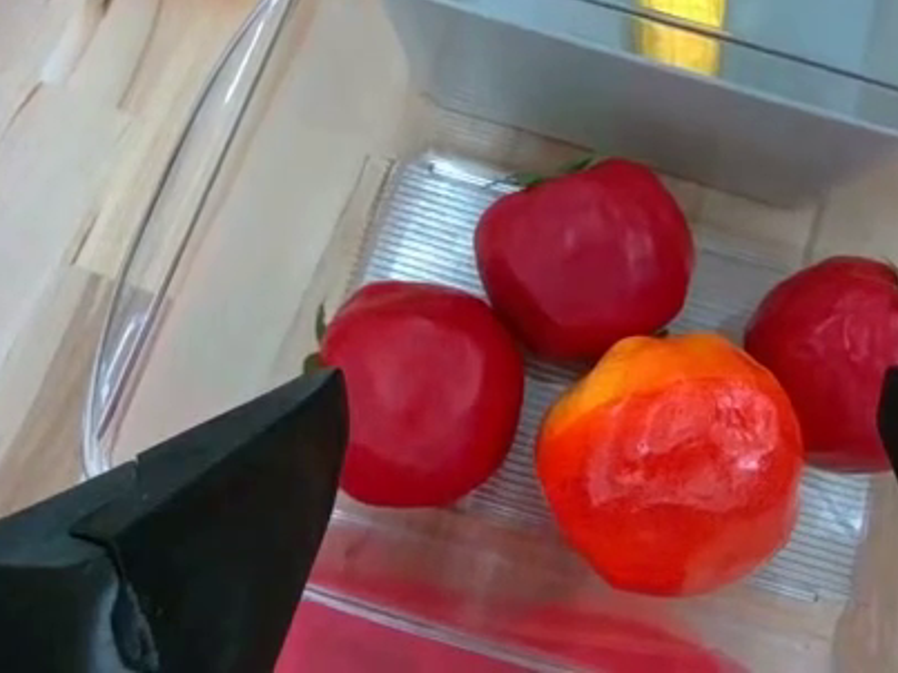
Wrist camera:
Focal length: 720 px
### Someone sees this photo directly on a screen. Which half, left or right, should they look at to find the orange oval fruit at (667, 442)?
right

### If some code reports x(the orange oval fruit at (667, 442)) > x(the red round fruit at (420, 346)) for this photo, which way across the image, left or right, does its x-axis run?
right

### As seen from the camera, a string stretched from the red round fruit at (420, 346) to the gripper would run in which direction, left or right?
right

